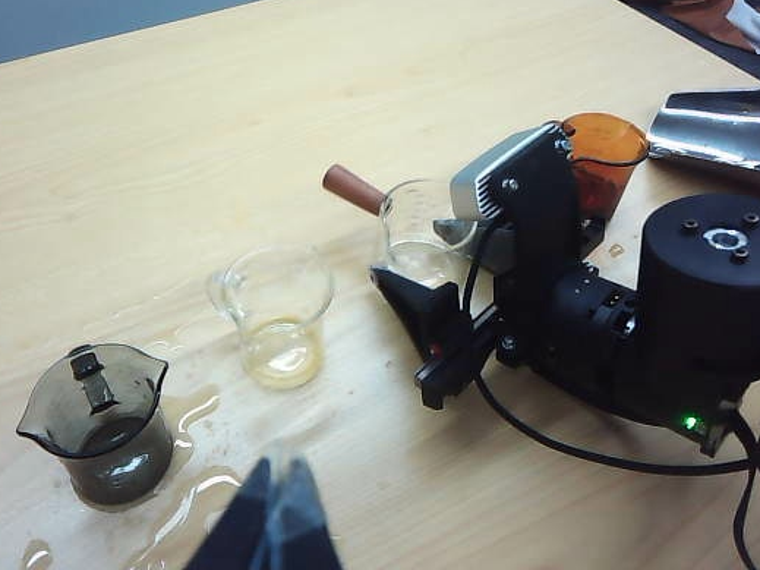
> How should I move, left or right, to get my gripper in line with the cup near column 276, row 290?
The answer is left.
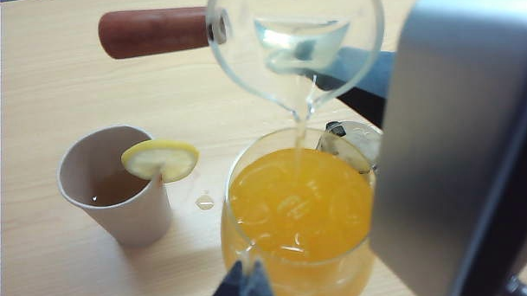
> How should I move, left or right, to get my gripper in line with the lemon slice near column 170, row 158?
The answer is left.
